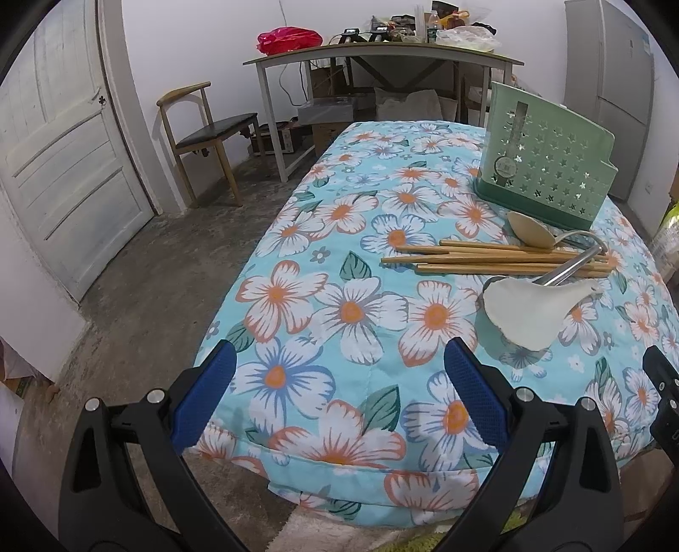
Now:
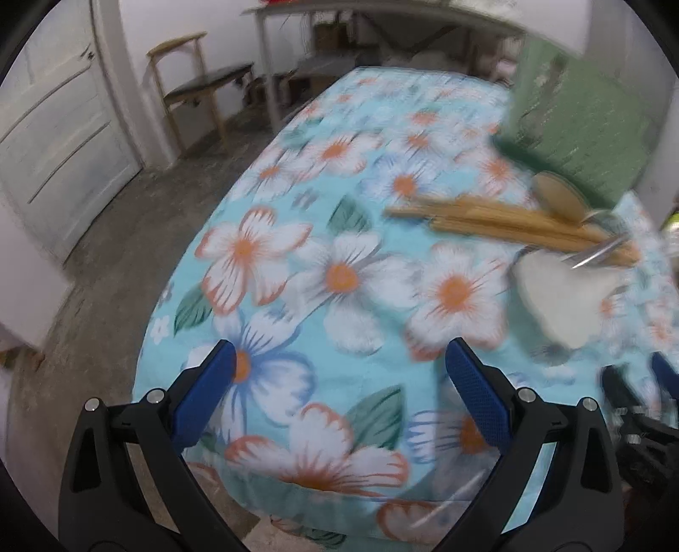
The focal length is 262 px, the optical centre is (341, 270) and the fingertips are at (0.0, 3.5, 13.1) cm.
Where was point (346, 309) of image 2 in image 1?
[355, 334]
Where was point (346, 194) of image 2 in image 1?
[352, 250]
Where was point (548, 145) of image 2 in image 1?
[520, 183]
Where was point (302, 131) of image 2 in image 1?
[312, 193]
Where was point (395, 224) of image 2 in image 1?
[389, 270]
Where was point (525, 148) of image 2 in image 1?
[500, 189]
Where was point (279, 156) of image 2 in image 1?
[295, 218]
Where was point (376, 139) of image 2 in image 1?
[373, 200]
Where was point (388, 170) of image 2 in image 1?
[383, 227]
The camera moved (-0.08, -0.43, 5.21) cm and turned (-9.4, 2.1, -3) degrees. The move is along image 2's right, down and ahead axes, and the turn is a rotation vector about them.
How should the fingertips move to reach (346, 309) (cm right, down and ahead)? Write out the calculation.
Match in image 1: (355, 334)
Lens distortion: too large to triangulate
Depth by eye ≈ 12.4 cm
Right of the camera = (x − centre x) × depth / focal length = (346 − 341) × 12.4 / 262 = 0.2 cm
Down from the camera = (y − centre y) × depth / focal length = (309 − 270) × 12.4 / 262 = 1.8 cm
Offset = (right, down, depth) − fingertips = (0.2, 1.8, 12.4) − (0.0, 3.5, 13.1) = (0.2, -1.7, -0.7) cm
Between the fingers? maybe
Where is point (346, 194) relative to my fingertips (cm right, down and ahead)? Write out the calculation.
Match in image 1: (352, 250)
Lens distortion: too large to triangulate
Depth by eye ≈ 16.6 cm
Right of the camera ≈ 0.4 cm
Down from the camera ≈ -5.0 cm
Offset = (right, down, depth) − fingertips = (0.4, -5.0, 16.6) − (0.0, 3.5, 13.1) = (0.4, -8.5, 3.5) cm
Between the fingers? no
